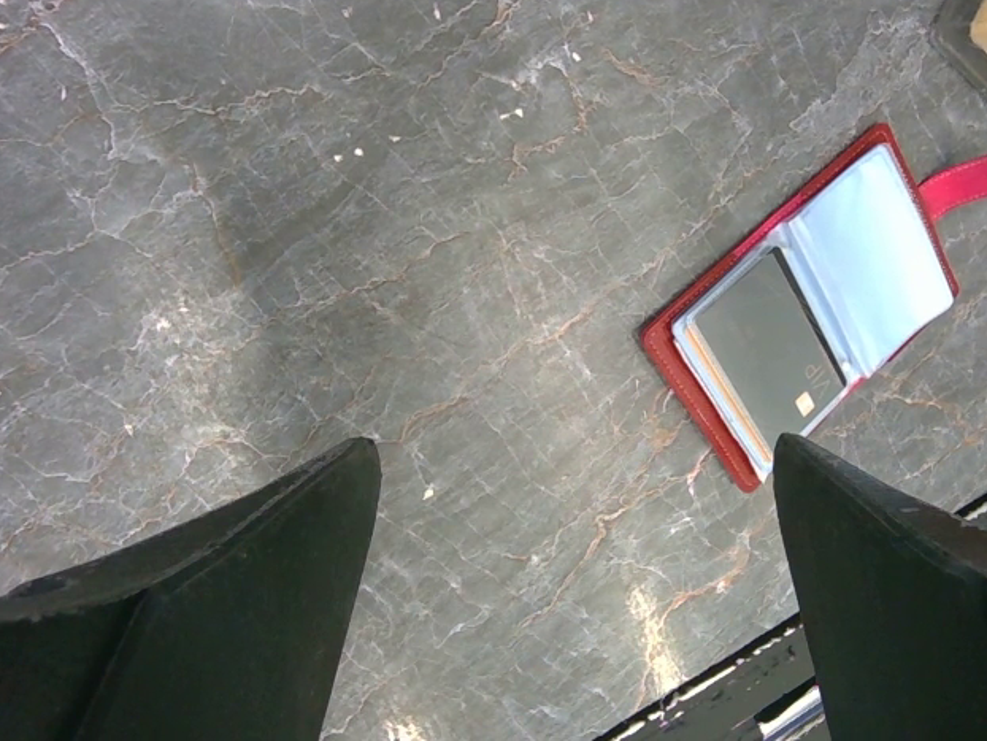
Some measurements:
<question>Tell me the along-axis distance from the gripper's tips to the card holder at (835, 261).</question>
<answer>15.8 cm</answer>
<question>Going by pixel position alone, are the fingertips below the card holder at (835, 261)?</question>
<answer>yes</answer>
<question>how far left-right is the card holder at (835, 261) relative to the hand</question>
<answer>12.1 cm right</answer>
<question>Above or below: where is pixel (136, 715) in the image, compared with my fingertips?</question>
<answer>below</answer>
